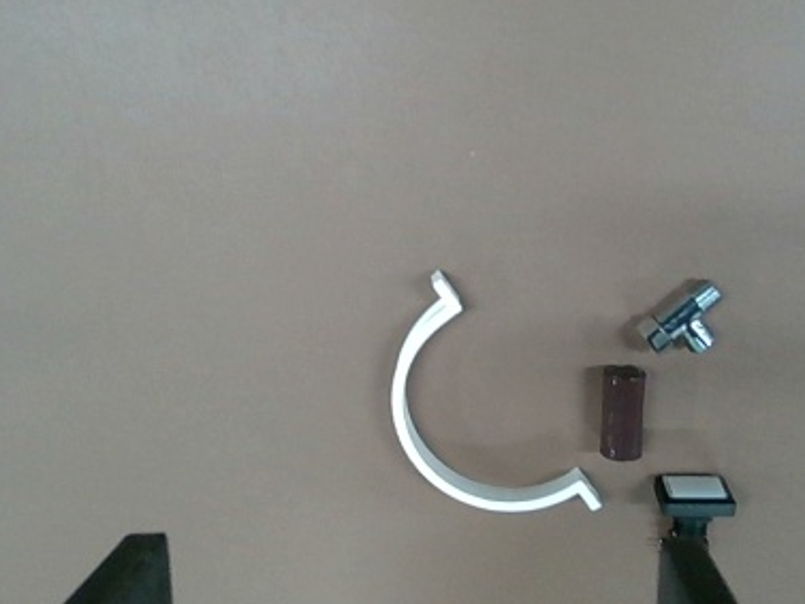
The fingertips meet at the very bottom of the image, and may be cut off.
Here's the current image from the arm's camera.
**Which way should I jog the tool to line it up with the white curved clip, left or right?**
right

**Relative to my gripper, is the small metal fitting at 675,325 on the left or the right?**
right

**Need depth of the white curved clip from the camera. (Unit: inches)**
22.8 inches

